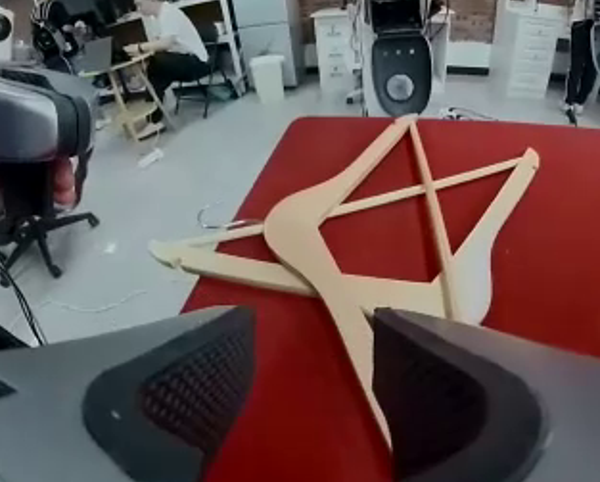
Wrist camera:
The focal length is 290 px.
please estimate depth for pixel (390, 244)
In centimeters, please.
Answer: It's 26.0 centimeters away.
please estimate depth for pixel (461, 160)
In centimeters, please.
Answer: It's 32.6 centimeters away.
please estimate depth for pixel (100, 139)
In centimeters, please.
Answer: It's 252.3 centimeters away.
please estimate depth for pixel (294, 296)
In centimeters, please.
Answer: It's 24.5 centimeters away.
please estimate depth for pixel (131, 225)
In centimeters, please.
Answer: It's 162.2 centimeters away.
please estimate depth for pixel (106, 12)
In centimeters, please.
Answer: It's 218.3 centimeters away.
